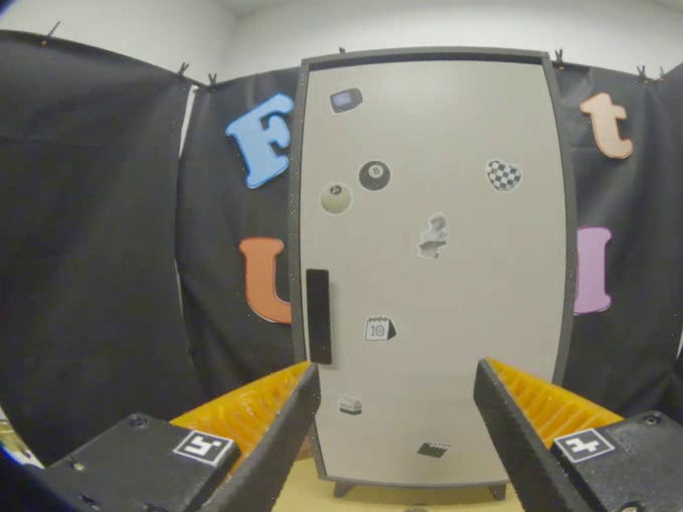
Give the depth of the surface at x=381, y=362 relative to the camera. Roughly is fine.
42 cm
Estimate the distance between the camera and the shut cabinet near x=440, y=204. Roughly is fine.
38 cm
Please report the distance between the lens and the surface at x=367, y=153. Roughly is fine.
41 cm
How far into the scene is the surface at x=258, y=30, counting from the camera? Roughly is fine.
154 cm
I'm trying to figure out if the surface at x=418, y=80 or the surface at x=590, y=138 is closer to the camera. Which?
the surface at x=418, y=80
Estimate the camera's range to the handle near x=318, y=316. Roughly is fine.
42 cm
